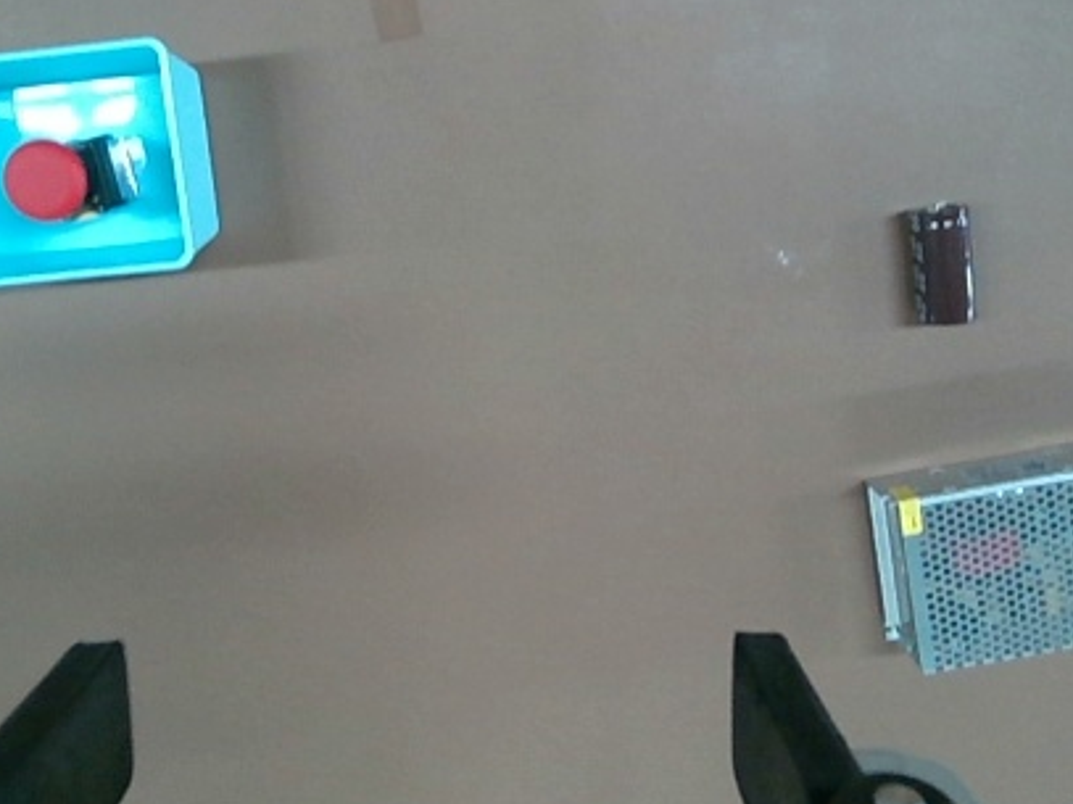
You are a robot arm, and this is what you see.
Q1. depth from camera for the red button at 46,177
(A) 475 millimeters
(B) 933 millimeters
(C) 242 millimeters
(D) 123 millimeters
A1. (A) 475 millimeters

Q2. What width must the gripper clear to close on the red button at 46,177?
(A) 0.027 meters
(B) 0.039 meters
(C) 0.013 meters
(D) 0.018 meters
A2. (B) 0.039 meters

